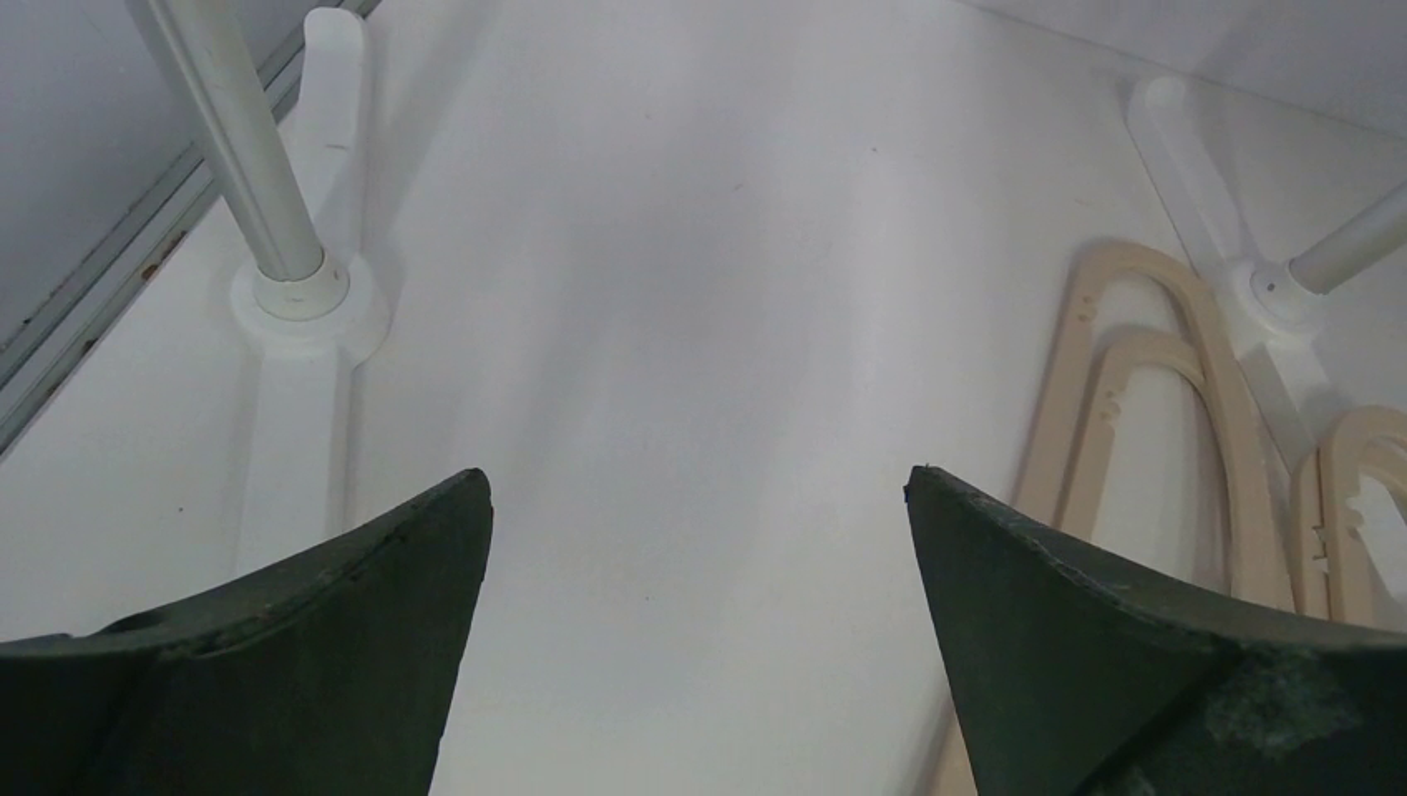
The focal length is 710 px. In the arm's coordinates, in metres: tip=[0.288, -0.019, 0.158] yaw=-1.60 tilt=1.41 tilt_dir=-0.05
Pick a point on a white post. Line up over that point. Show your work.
White post: at (307, 299)
Spot straight below the gripper: (637, 639)
Offset right in the image ≈ -0.147 m
Offset up in the image ≈ 0.126 m
Image right, in the arm's axes = (cos(yaw), sin(yaw)) = (cos(-1.60), sin(-1.60)) = (-0.029, -1.000)
Image up, in the arm's axes = (-sin(yaw), cos(yaw)) = (1.000, -0.029)
Move = offset right × image right + offset up × image up = -0.147 × (-0.029, -1.000) + 0.126 × (1.000, -0.029) = (0.130, 0.143) m
Goal = tip + move = (0.288, -0.019) + (0.130, 0.143) = (0.418, 0.124) m
Distance to move = √(0.130² + 0.143²) = 0.193 m
Already lined up (within 0.02 m)? 0.193 ≥ 0.02, so no
